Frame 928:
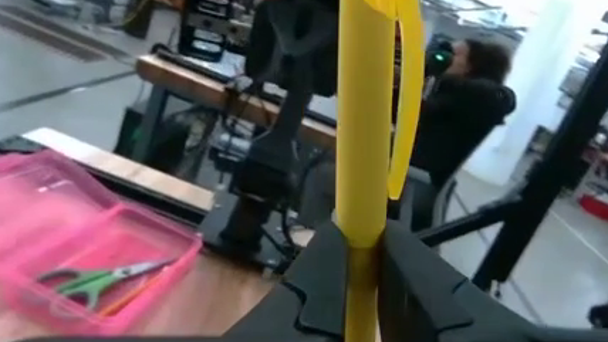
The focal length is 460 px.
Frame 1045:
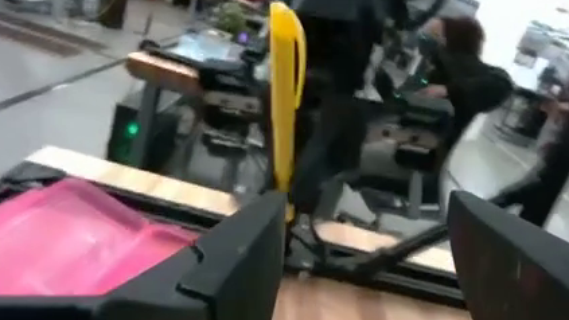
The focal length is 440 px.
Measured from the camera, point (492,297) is 3 inches away.
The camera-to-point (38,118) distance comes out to 115 inches.
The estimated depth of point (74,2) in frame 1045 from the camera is 211 inches.
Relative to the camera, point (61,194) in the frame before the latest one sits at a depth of 25 inches.
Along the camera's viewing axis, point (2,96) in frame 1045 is 122 inches out.
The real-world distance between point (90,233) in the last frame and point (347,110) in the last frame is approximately 16 inches.
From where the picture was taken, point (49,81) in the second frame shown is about 140 inches away.
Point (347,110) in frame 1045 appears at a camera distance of 12 inches.
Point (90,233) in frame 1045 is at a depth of 22 inches.
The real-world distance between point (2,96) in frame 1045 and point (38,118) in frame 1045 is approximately 15 inches.
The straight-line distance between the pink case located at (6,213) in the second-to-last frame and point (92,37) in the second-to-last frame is 205 inches.
